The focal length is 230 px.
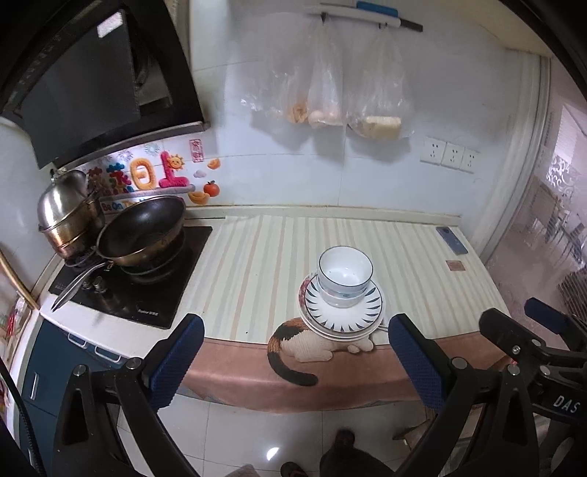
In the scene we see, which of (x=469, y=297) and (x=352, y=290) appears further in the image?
(x=469, y=297)

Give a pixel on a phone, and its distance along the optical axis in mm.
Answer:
(452, 240), 705 mm

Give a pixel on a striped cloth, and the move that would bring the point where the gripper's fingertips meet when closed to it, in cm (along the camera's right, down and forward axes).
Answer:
(257,272), offset (-10.3, 2.9, 47.8)

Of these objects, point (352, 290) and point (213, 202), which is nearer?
point (352, 290)

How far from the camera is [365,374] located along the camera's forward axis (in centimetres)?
39.7

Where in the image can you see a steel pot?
(70,217)

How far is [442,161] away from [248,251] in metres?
0.722

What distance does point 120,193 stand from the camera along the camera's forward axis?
72.5cm

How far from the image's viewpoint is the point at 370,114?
1.574 ft

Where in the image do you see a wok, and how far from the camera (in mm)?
[143,231], 619 mm

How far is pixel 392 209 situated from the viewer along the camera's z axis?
30.26 inches

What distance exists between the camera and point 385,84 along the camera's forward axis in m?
0.420

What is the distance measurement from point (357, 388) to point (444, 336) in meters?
0.258

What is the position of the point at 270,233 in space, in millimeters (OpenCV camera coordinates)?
(-78, -49, 730)

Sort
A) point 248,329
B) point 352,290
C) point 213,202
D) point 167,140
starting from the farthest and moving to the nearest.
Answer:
point 213,202 → point 167,140 → point 248,329 → point 352,290

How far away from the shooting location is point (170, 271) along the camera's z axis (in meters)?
0.584

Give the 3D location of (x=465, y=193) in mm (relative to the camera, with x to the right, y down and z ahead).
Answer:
(681, -218, 689)

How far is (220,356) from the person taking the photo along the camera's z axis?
0.425 m

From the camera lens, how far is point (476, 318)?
0.466 metres

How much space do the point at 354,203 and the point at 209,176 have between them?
1.691 ft

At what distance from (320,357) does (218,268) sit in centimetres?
36.9
